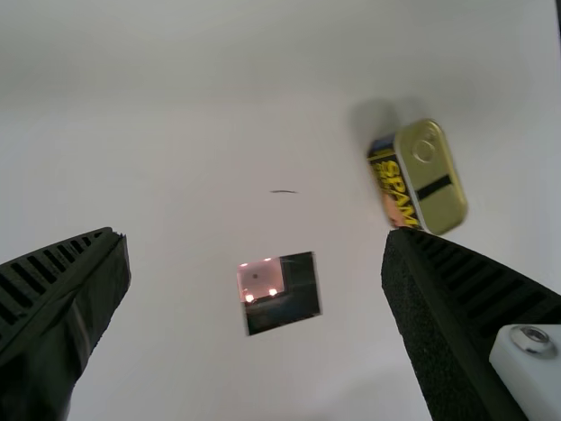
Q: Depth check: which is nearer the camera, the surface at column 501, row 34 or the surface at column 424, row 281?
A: I'd say the surface at column 424, row 281.
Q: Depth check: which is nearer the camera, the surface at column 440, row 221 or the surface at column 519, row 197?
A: I'd say the surface at column 440, row 221.
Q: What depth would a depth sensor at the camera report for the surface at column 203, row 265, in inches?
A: Close to 11.2 inches.
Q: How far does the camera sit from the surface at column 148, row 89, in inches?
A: Close to 10.6 inches.
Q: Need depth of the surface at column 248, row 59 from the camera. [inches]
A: 11.7 inches or so.
